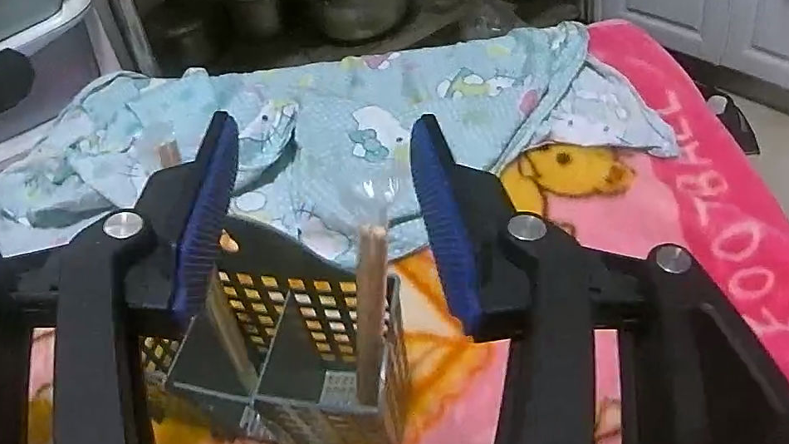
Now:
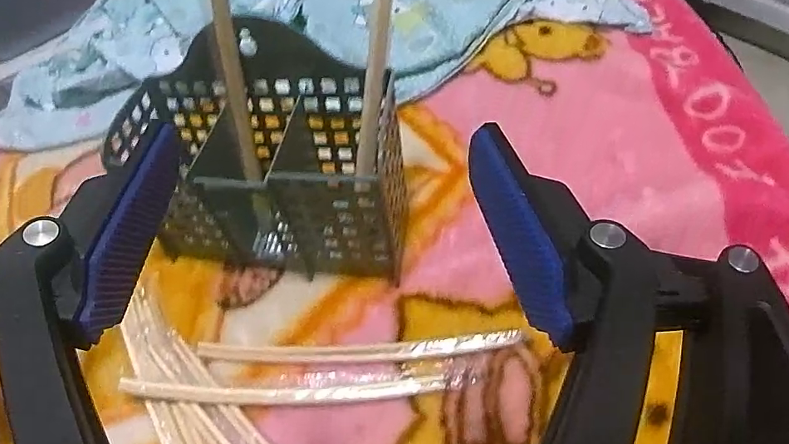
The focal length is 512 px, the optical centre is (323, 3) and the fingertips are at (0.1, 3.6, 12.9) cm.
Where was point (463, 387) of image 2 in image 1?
out of view
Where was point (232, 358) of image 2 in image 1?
out of view
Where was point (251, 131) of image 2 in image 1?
[234, 315]
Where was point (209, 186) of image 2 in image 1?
[190, 389]
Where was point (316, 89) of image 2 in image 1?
[308, 288]
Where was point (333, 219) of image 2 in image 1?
[327, 426]
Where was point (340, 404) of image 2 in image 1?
out of view
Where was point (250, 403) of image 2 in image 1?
out of view
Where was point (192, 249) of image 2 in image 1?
[177, 414]
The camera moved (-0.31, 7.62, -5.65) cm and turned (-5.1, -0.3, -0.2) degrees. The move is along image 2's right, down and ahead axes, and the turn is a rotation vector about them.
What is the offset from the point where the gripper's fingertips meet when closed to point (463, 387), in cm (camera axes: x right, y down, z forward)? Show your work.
Same point in image 1: out of view, so can't triangulate
Estimated depth ≈ 21.5 cm
Right of the camera ≈ 7.8 cm
Down from the camera ≈ 21.1 cm
Offset = (right, down, depth) - fingertips = (7.8, 21.1, 21.5) - (0.1, 3.6, 12.9) = (7.7, 17.5, 8.6) cm
Between the fingers? no
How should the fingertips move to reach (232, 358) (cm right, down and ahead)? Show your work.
Same point in image 1: out of view, so can't triangulate
Estimated depth ≈ 25.6 cm
Right of the camera ≈ -5.6 cm
Down from the camera ≈ 21.9 cm
Offset = (right, down, depth) - fingertips = (-5.6, 21.9, 25.6) - (0.1, 3.6, 12.9) = (-5.7, 18.3, 12.7) cm
Between the fingers? no
